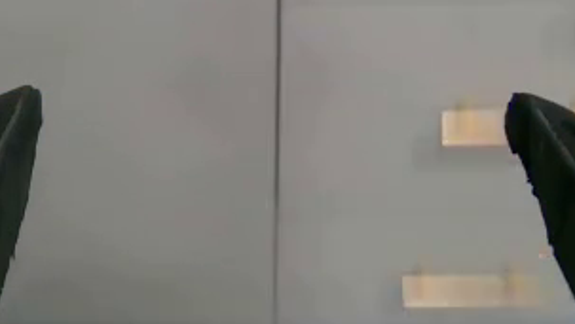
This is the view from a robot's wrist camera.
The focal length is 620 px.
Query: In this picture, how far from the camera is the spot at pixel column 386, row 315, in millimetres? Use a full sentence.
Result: In camera coordinates, the spot at pixel column 386, row 315 has a depth of 694 mm.
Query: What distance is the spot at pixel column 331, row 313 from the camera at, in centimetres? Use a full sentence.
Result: The distance from the camera to the spot at pixel column 331, row 313 is 68.8 cm.
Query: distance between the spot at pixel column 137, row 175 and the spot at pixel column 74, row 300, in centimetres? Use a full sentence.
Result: distance from the spot at pixel column 137, row 175 to the spot at pixel column 74, row 300 is roughly 21.8 cm
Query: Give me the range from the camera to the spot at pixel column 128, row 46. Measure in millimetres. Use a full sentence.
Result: From the viewpoint of this photo, the spot at pixel column 128, row 46 is 442 mm away.
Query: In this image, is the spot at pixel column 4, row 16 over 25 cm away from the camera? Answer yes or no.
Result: Yes.
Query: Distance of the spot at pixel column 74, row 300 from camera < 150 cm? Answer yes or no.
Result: Yes.
